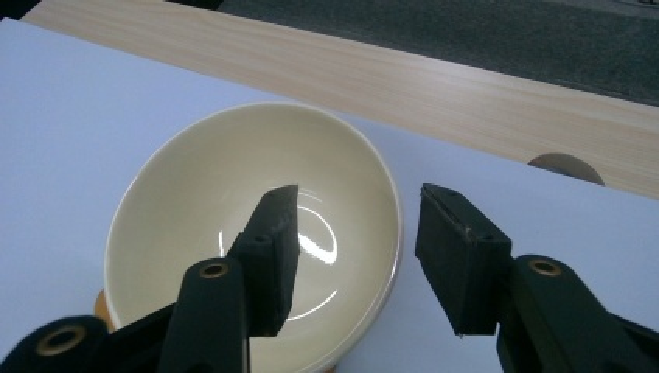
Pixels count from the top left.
Say whether the white mat at (76, 109) is located less than 20 inches from the camera that shot this.
yes
Of point (115, 252) and the bowl at (196, 205), which lies nearer to the camera?
point (115, 252)
Roughly how far is the white mat at (76, 109) from point (98, 16) in the actual scene? Give it in inches.
6.1
What depth does the camera see point (98, 16) at? Give it in inches.
14.1
What distance is point (504, 55) from the camera at? Give it in inches.
42.7
